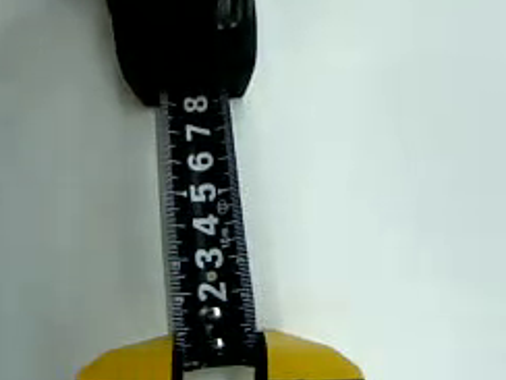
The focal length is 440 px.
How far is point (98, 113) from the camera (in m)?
0.157
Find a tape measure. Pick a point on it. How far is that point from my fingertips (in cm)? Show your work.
Where the fingertips would meet: at (233, 329), depth ≈ 12.5 cm
Tape measure: at (210, 291), depth ≈ 11.8 cm
Ahead = object depth − fingertip depth = 11.8 − 12.5 = -0.7 cm
Right of the fingertips ≈ -0.7 cm
Down from the fingertips ≈ -1.6 cm
Total distance = √(ahead² + right² + down²) = √((-0.7)² + (-0.7)² + (-1.6)²) = 1.9 cm
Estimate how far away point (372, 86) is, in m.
0.153
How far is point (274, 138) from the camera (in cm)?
14.8
